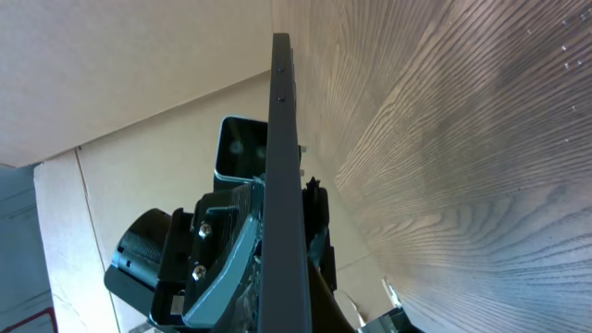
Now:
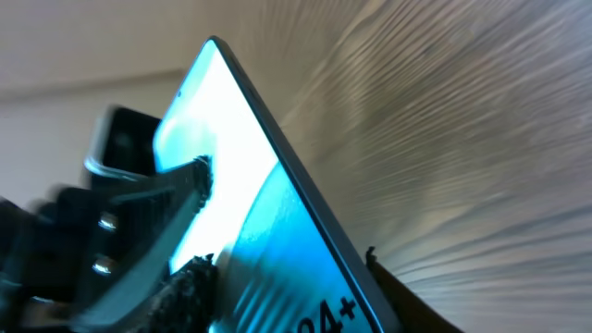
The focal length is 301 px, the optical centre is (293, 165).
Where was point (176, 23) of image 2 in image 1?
[263, 27]
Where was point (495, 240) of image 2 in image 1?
out of view
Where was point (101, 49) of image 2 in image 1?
[206, 67]
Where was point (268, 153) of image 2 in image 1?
moved
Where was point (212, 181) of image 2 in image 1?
moved
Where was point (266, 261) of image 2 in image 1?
moved
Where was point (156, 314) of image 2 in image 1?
on the gripper
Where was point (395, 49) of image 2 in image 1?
out of view
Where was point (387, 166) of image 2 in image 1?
[529, 126]
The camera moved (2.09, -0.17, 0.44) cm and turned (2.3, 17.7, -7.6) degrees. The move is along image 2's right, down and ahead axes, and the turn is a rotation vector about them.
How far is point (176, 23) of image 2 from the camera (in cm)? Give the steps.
Match in image 1: (263, 27)
Lens distortion: small
With the camera's turn undone = (263, 27) rotated by (-2.3, -17.7, 7.6) degrees = (184, 23)
Shift in x = 184 - 176 = 8 px, too small to triangulate
Estimated depth ≈ 68.4 cm
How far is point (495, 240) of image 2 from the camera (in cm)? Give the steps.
Match in image 1: out of view, so can't triangulate
Estimated depth ≈ 19.5 cm
